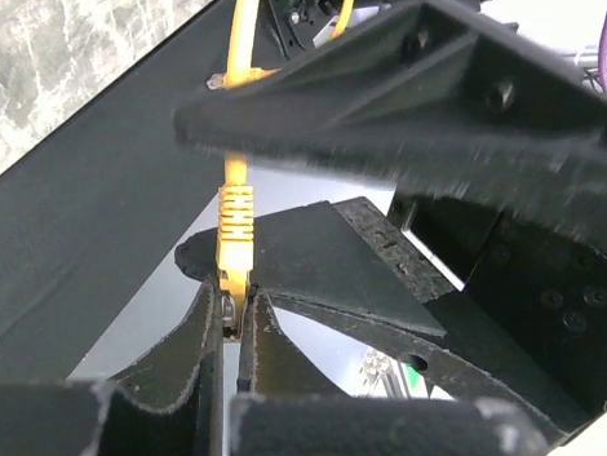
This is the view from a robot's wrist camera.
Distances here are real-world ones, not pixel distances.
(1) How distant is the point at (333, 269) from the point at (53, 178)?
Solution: 20.3 cm
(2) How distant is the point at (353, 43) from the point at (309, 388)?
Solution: 9.6 cm
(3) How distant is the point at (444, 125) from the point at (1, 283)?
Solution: 24.9 cm
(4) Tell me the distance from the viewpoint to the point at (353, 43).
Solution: 13.8 cm
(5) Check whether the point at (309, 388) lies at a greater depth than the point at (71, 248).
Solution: no
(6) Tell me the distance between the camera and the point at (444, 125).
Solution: 12.7 cm
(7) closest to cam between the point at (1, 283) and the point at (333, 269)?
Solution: the point at (333, 269)
